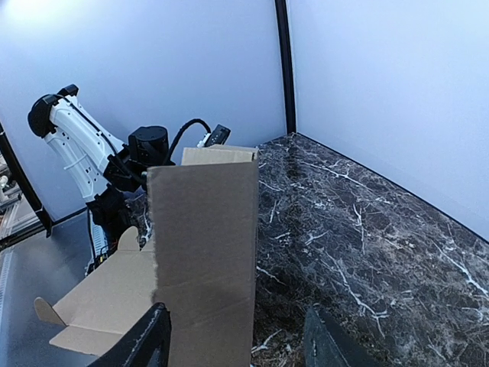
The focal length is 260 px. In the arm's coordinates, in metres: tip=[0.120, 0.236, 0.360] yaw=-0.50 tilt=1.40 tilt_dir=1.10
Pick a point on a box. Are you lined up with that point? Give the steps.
Box: at (195, 267)
Spot straight below the gripper: below the image
Error right in the image ≈ -0.024 m
Error up in the image ≈ 0.035 m
Image right, in the arm's axes = (cos(yaw), sin(yaw)) = (cos(-0.50), sin(-0.50)) = (0.878, -0.479)
Image up, in the arm's axes = (-sin(yaw), cos(yaw)) = (0.479, 0.878)
Move = error right * image right + error up * image up = -0.024 * (0.878, -0.479) + 0.035 * (0.479, 0.878) = (-0.004, 0.042) m
Target = tip + move = (0.120, 0.236) + (-0.004, 0.042) = (0.116, 0.278) m
Length of the move = sqrt((-0.004)^2 + 0.042^2) = 0.042 m
Lined up (within 0.02 m)? 0.042 >= 0.02, so no
